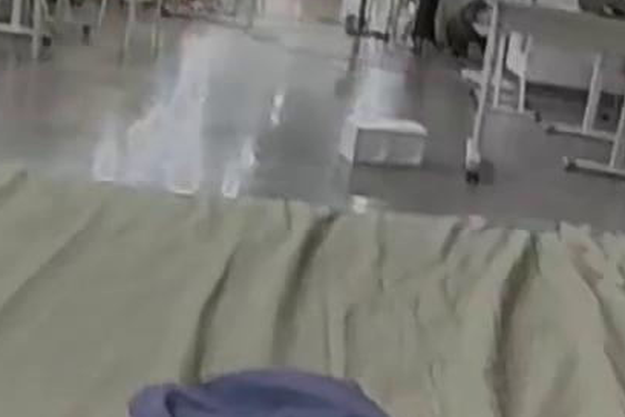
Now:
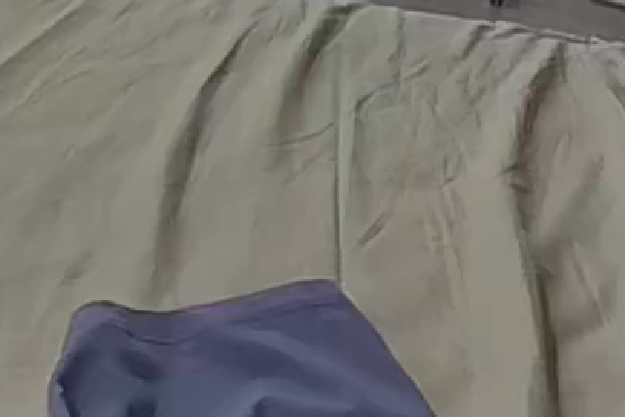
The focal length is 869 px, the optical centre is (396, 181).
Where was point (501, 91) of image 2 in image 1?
[479, 289]
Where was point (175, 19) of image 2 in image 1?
[171, 238]
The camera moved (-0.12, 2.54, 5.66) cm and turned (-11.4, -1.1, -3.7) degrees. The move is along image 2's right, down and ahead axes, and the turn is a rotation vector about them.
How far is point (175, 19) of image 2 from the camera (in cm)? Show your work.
Same point in image 1: (171, 238)
Lens distortion: too large to triangulate
Depth ≈ 77.3 cm
